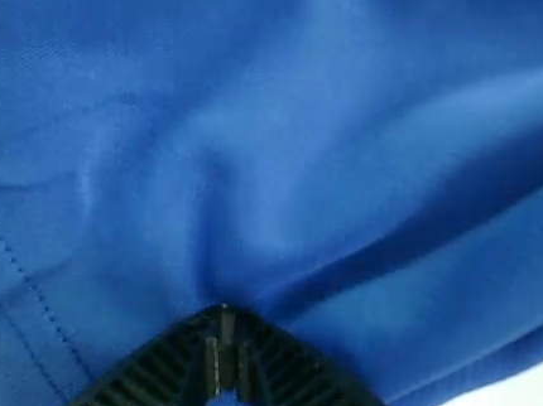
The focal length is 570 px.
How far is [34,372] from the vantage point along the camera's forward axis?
4.76 inches

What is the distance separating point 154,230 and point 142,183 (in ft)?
0.03

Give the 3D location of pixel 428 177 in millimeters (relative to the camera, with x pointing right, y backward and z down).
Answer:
(33, -122, -5)

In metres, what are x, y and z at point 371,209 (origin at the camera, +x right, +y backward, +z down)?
(0.021, -0.122, 0.002)

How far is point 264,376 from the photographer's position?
10.1 centimetres

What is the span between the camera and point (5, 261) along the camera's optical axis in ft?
0.39

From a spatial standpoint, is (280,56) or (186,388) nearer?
(186,388)

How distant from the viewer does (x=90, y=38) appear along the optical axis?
0.12 m

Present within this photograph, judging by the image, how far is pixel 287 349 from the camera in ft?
0.35

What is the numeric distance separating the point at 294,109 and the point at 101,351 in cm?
6.7

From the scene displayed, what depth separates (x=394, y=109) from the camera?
12.8cm

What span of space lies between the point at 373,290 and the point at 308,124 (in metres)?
0.04

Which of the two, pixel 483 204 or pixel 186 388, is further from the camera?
pixel 483 204

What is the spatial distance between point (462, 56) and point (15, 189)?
101 millimetres

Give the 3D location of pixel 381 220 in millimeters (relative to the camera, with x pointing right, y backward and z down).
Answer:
(24, -122, 4)

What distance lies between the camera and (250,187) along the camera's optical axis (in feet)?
0.40

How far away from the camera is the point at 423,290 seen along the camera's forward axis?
12.4cm

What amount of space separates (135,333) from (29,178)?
4.0 centimetres

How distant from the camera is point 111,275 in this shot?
12.2 cm

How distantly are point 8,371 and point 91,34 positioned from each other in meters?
0.07
